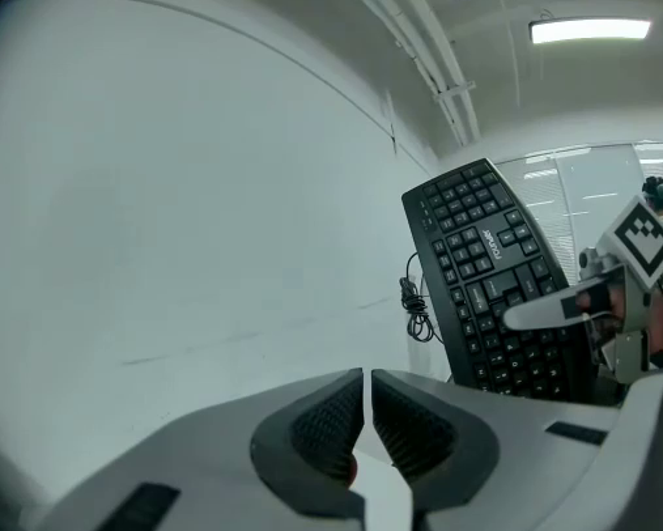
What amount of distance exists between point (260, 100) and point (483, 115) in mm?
2431

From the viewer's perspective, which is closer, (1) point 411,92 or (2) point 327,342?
(2) point 327,342

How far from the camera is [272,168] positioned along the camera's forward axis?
21.94 inches

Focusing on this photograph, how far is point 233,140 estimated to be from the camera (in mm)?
478

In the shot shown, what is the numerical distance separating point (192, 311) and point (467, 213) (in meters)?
0.536

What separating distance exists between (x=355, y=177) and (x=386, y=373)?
2.808 ft

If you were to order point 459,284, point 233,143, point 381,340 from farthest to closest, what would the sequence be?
point 381,340
point 233,143
point 459,284

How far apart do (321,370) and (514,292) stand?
58.6 centimetres

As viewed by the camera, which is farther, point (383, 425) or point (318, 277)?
point (318, 277)

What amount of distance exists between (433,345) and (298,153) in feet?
4.634

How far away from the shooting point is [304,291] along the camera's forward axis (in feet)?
1.943

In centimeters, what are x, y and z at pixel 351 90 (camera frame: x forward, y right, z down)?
(87.6, 7.0, -95.5)

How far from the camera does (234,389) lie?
0.419 m

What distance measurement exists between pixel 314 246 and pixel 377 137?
0.822 meters

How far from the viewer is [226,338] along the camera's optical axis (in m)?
0.433

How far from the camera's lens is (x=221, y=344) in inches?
16.63

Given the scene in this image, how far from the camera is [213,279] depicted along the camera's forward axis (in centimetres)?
43.3

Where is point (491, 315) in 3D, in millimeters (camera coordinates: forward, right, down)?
(166, 170, 55)

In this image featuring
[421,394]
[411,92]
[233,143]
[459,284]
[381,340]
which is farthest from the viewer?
[411,92]

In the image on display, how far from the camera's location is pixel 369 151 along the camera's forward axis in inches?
36.37

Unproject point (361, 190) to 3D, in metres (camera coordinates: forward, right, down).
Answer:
(0.840, 0.127, -0.336)

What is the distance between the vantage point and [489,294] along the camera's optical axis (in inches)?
6.76

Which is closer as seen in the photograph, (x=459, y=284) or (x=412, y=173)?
(x=459, y=284)
